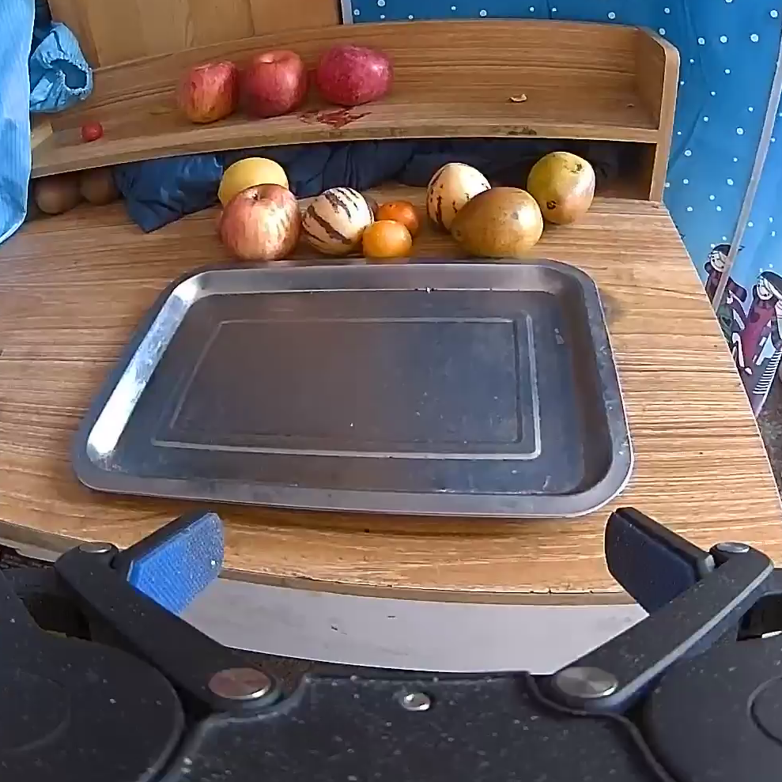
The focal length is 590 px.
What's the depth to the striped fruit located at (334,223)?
approx. 411 millimeters
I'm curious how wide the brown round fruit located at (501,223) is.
approx. 62 millimeters
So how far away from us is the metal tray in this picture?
approx. 337 millimeters
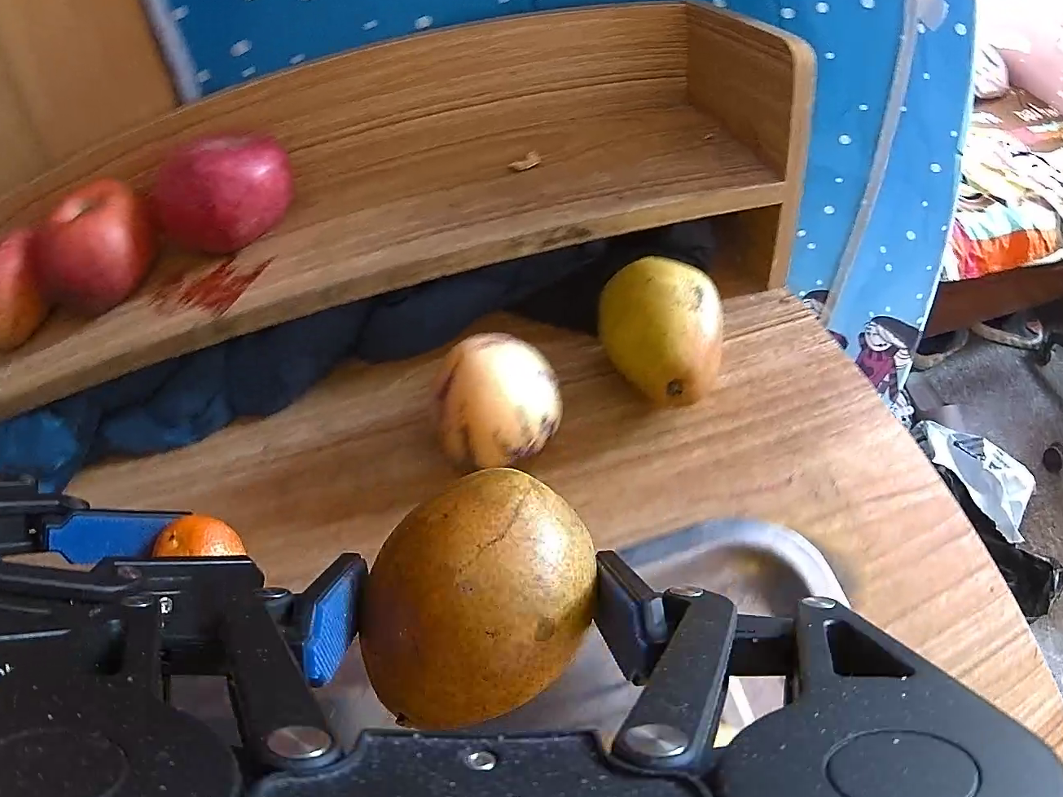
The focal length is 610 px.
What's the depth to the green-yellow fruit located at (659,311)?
approx. 234 millimeters
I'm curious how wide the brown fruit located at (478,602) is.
approx. 57 millimeters
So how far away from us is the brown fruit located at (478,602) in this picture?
approx. 113 millimeters
